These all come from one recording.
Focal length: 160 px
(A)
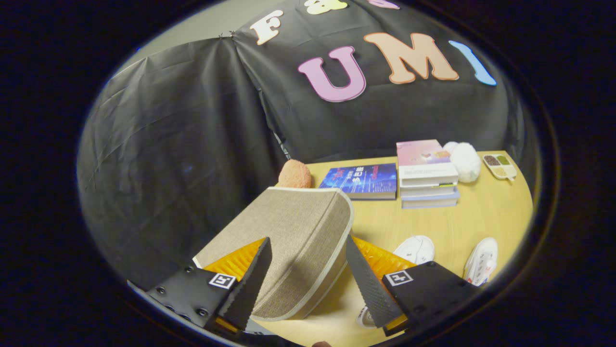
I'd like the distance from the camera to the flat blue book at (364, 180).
48.6cm
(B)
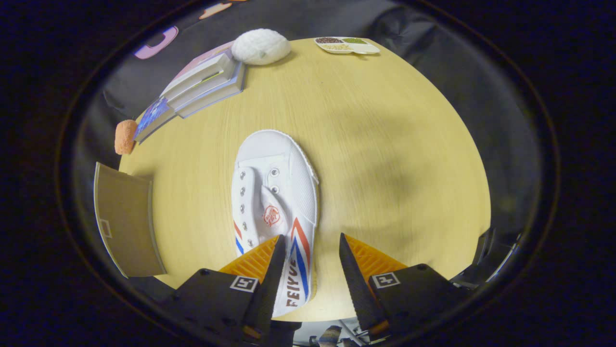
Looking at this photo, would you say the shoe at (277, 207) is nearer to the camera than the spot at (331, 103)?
yes
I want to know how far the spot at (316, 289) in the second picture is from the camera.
16.7cm
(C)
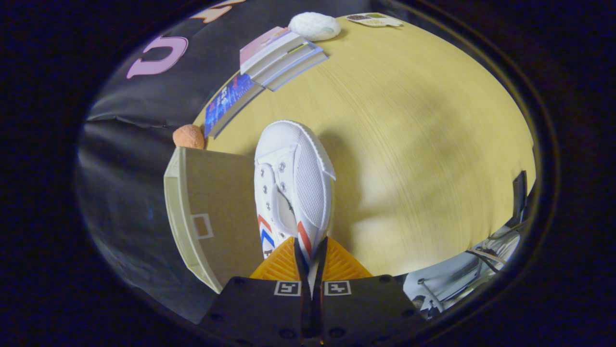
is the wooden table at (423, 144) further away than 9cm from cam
yes
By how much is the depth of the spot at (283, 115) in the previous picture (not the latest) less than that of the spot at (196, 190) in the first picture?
36.7cm
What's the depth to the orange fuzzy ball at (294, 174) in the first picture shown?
59.3cm
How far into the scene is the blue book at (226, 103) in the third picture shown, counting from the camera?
36.2cm
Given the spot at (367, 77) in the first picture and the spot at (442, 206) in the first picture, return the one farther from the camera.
the spot at (367, 77) in the first picture
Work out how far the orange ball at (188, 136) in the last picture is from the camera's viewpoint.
42.0cm
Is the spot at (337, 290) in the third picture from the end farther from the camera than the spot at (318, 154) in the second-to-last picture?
yes
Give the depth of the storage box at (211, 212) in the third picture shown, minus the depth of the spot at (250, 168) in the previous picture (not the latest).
3.4cm
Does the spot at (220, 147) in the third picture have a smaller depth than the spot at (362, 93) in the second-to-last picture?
no
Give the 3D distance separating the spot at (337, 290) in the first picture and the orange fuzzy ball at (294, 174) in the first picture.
46.6cm
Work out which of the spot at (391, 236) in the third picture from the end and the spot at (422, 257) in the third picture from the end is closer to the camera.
the spot at (422, 257) in the third picture from the end
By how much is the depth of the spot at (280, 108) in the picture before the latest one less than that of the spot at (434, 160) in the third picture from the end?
11.9cm
